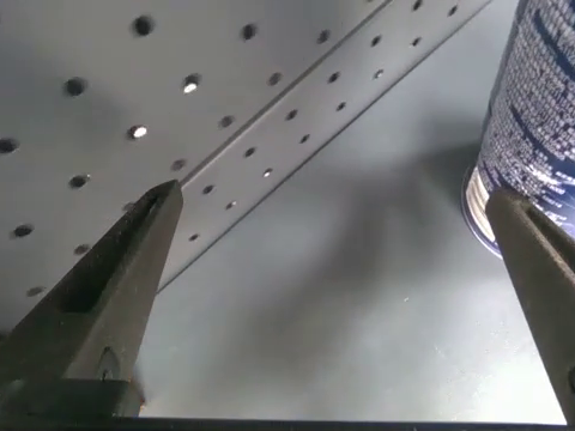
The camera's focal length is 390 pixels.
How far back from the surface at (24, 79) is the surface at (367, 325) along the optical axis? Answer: About 80 mm
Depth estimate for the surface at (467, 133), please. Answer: About 200 mm
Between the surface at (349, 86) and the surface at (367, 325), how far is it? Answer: About 118 mm
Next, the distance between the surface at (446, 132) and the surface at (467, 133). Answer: About 11 mm
